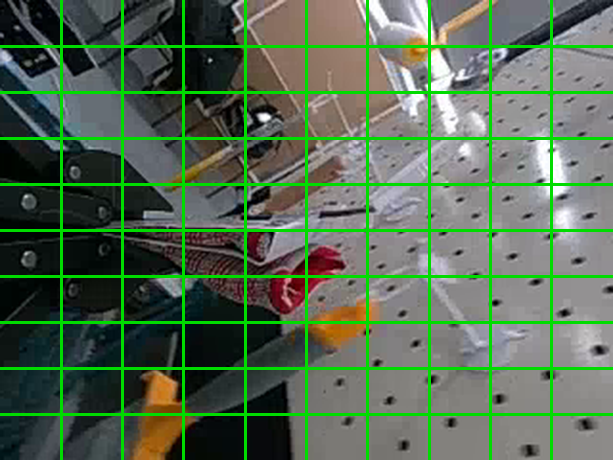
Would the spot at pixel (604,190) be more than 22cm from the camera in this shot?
yes
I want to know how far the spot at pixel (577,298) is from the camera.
approximately 23.4cm
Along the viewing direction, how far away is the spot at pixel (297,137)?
approximately 366.8cm
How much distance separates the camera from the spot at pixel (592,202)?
approximately 27.7cm
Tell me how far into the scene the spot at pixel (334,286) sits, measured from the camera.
approximately 36.0cm
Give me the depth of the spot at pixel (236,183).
approximately 338.9cm
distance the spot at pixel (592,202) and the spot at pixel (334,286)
approximately 20.8cm
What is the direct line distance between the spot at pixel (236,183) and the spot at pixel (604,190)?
approximately 322.1cm
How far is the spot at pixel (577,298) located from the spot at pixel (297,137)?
approximately 354.7cm
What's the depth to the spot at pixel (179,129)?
approximately 347.3cm
